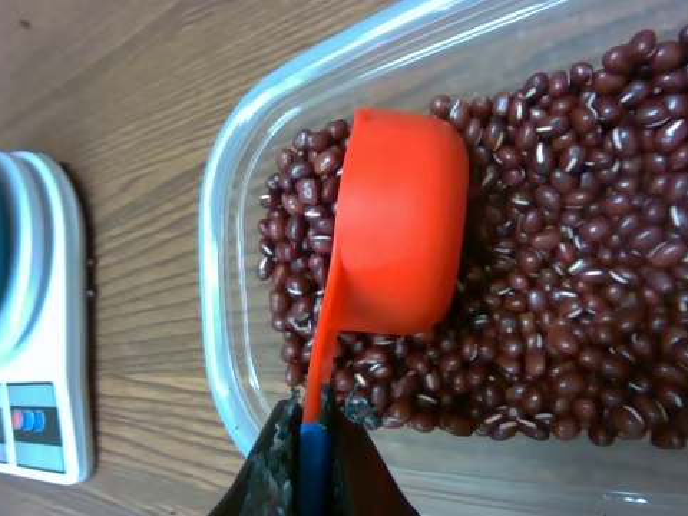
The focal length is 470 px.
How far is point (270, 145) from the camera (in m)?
0.14
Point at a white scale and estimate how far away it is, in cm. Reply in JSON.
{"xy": [23, 367], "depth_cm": 29.6}
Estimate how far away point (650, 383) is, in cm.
10.5
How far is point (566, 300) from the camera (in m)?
0.12
